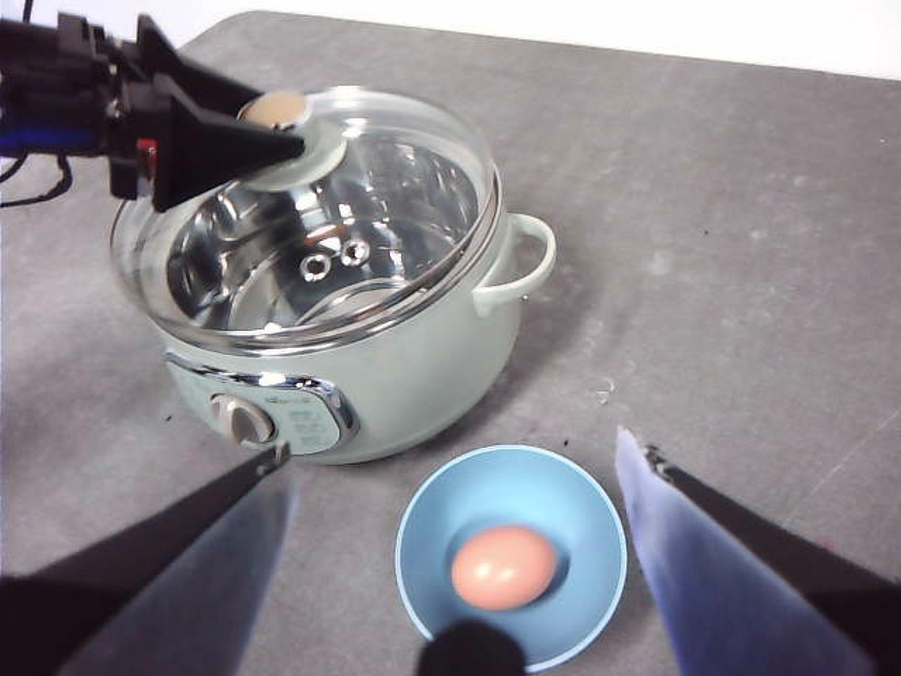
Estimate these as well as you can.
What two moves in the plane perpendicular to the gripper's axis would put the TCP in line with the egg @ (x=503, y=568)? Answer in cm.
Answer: Right 2.3 cm; down 16.7 cm
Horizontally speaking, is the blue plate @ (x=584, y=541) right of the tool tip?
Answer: Yes
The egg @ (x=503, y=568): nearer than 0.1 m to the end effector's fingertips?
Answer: No
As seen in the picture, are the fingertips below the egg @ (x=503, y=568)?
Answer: No
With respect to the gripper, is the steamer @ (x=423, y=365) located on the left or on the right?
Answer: Left
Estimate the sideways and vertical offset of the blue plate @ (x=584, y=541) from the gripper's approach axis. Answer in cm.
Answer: Right 7.1 cm; down 16.8 cm
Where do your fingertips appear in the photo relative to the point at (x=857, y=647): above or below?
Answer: Above
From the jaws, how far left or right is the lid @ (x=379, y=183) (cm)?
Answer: Left 6.0 cm
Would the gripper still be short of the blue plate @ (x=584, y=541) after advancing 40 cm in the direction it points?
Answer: No
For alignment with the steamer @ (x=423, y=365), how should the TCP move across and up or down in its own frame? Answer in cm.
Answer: Left 2.2 cm; down 7.5 cm
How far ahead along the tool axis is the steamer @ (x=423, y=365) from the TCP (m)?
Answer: About 0.218 m
